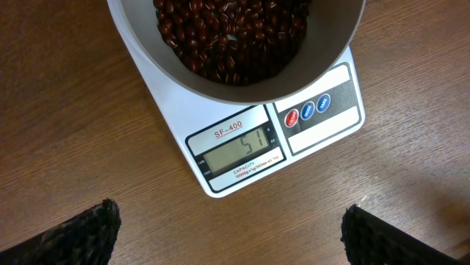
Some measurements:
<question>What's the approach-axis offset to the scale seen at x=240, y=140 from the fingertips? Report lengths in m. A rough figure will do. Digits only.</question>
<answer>0.10</answer>
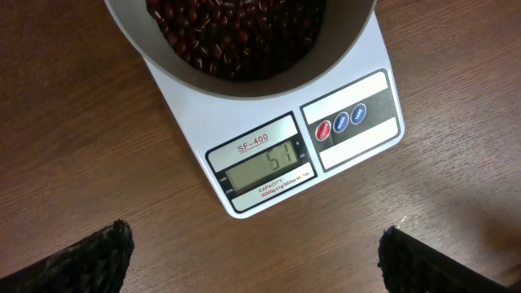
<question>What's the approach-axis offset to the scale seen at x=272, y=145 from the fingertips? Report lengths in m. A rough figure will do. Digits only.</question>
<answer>0.10</answer>
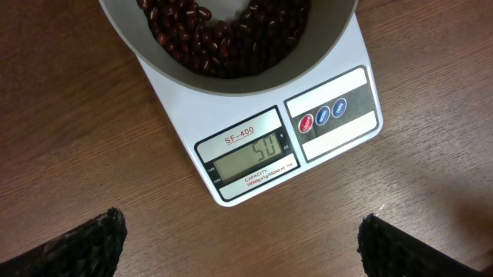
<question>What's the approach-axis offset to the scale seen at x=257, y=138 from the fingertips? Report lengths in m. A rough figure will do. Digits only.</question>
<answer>0.10</answer>
